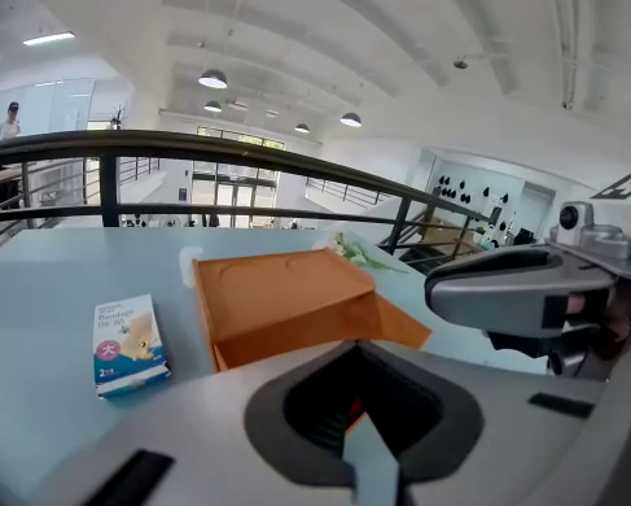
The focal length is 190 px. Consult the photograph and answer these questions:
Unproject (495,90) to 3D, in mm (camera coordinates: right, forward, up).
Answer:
(3306, 2036, 3207)

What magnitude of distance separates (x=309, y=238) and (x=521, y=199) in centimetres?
573.9

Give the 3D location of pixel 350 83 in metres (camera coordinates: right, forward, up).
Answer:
(0.632, 3.498, 3.832)

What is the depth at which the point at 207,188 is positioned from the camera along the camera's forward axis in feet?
16.293

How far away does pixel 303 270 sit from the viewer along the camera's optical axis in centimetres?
31.3

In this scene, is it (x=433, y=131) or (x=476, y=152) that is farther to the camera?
(x=433, y=131)

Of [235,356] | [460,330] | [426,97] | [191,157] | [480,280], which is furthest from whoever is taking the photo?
[426,97]

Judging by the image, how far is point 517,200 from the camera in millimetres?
3179

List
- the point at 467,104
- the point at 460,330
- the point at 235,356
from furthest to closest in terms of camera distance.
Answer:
the point at 467,104 → the point at 460,330 → the point at 235,356

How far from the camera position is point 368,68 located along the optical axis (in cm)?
289.4

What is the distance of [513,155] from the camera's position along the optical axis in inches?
84.93

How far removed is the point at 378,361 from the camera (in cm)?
7.8

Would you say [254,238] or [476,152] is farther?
[476,152]

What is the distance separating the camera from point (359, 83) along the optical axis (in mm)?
3459

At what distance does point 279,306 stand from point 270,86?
5.432 m

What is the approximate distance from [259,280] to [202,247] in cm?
27.0

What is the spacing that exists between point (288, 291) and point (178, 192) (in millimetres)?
5696

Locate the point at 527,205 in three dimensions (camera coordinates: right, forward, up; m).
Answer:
(5.082, 2.948, 1.148)

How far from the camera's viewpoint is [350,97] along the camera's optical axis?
405.0 cm

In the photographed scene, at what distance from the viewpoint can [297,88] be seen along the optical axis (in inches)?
152.30

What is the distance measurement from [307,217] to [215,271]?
2.088 feet

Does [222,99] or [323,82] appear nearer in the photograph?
[323,82]

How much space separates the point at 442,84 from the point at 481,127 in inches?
53.92
